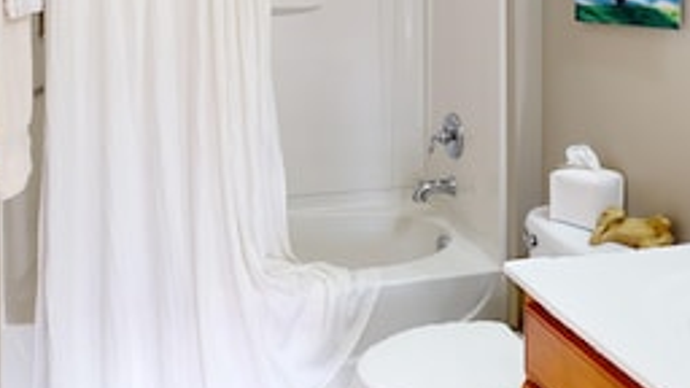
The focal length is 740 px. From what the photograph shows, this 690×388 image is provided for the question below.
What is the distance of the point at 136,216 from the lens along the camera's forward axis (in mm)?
2192

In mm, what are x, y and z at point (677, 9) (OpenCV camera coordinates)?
(803, -447, 1729)

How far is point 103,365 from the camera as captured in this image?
2.24m

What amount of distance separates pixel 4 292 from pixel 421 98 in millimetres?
1838

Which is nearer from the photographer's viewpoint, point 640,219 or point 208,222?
point 640,219

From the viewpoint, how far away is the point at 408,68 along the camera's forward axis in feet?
10.7

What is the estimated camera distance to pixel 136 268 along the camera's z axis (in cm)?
221

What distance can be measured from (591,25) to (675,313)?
3.91 ft

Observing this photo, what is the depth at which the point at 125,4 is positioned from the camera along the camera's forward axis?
2102 mm

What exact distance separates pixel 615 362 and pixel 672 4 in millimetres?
1084

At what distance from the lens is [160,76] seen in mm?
2143

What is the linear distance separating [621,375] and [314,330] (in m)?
1.43

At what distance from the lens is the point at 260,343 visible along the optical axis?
7.62 ft

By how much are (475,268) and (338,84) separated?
1.11 meters

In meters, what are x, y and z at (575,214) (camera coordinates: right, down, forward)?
(0.62, 0.05, 1.98)

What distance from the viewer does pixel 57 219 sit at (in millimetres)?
2129

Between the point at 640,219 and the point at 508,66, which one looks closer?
the point at 640,219

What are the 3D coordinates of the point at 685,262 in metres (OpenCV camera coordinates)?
(0.61, 0.12, 1.33)

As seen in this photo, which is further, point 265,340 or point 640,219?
point 265,340

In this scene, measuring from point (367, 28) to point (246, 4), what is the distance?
1132 mm

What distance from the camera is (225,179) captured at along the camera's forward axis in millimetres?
2228
